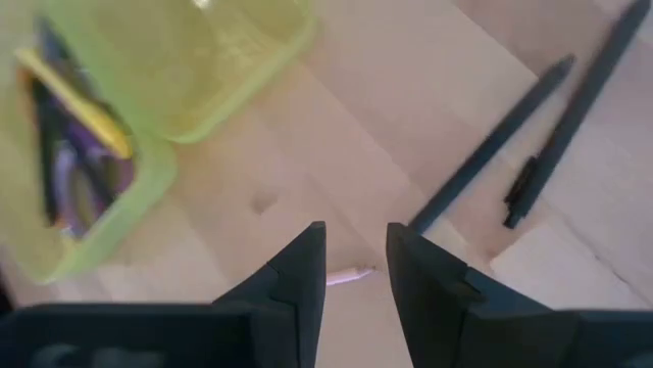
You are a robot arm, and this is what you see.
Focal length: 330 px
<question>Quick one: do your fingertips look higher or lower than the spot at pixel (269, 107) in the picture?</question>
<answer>lower</answer>
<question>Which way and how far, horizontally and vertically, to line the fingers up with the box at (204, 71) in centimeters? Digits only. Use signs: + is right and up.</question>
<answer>[-10.4, 4.8]</answer>
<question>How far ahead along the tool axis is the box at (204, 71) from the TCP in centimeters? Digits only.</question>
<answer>17.2</answer>
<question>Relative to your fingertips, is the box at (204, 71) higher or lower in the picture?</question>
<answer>higher</answer>
